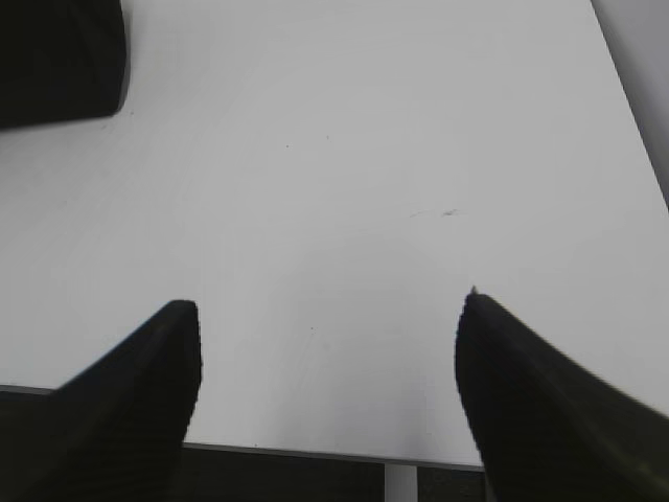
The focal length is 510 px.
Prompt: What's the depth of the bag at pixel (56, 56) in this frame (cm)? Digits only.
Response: 38.9

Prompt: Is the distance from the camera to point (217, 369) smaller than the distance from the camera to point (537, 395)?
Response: no

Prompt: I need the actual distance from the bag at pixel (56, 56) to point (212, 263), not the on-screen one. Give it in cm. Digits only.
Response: 20.0

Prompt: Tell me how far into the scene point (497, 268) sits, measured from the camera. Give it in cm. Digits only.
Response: 36.0

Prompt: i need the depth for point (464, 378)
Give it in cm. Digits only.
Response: 11.7

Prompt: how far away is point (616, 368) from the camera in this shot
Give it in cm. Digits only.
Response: 32.5

